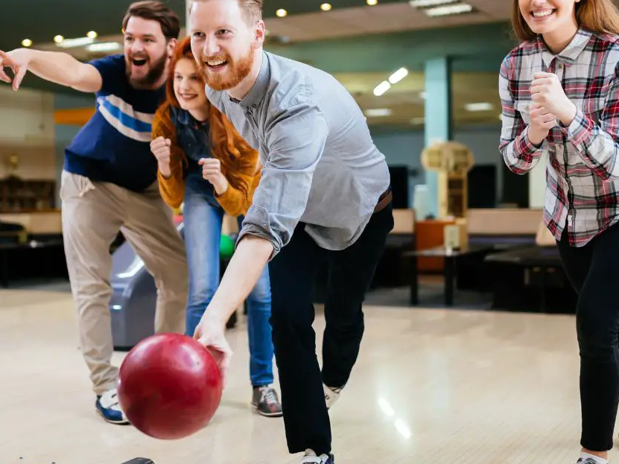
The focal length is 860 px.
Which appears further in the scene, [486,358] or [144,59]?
[486,358]

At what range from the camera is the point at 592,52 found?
2.14m

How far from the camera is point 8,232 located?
10206 millimetres

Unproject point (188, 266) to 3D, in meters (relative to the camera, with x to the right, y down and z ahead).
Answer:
(-0.43, 0.12, 3.07)

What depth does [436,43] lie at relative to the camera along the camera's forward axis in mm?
12218

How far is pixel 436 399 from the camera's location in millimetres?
3347

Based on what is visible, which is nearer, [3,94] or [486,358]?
[486,358]

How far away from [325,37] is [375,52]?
126cm

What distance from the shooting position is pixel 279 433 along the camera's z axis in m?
2.84

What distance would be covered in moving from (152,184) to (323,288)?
164 inches

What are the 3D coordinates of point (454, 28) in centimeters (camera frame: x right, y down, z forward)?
(190, -267, 1134)

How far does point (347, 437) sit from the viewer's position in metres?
2.78

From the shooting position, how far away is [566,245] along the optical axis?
2.31 meters

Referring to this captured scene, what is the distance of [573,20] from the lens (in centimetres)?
216

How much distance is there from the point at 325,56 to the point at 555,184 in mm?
11133

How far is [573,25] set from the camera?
2151 millimetres

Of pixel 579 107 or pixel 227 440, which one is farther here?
pixel 227 440

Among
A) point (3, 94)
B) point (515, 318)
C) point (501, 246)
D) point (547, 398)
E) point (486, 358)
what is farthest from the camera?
point (3, 94)

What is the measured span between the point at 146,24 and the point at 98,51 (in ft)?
33.5

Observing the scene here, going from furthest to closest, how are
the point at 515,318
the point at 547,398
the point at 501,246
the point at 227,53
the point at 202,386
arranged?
the point at 501,246 > the point at 515,318 > the point at 547,398 > the point at 227,53 > the point at 202,386

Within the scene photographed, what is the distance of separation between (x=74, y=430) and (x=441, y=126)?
10914 mm

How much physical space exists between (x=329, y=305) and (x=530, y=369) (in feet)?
5.91

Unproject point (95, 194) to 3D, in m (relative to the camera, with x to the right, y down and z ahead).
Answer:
(-0.75, -0.13, 3.01)
